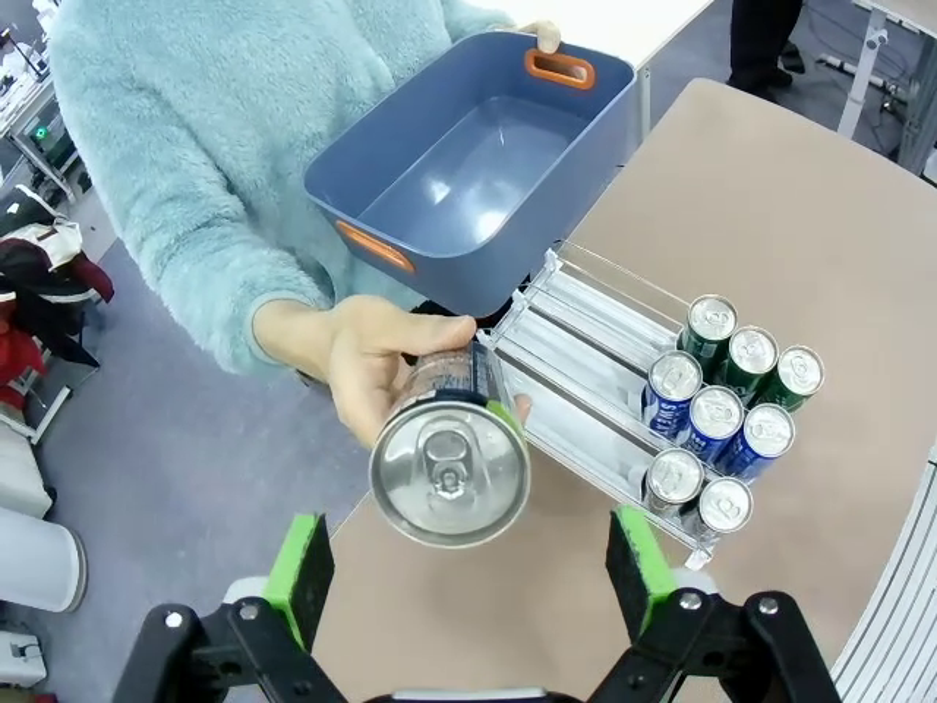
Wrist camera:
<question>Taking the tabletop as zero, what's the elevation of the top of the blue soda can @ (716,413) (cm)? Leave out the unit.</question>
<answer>14.3</answer>
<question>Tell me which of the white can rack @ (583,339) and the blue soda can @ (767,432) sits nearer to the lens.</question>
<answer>blue soda can</answer>
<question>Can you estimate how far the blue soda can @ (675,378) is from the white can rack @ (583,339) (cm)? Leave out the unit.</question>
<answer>20.0</answer>
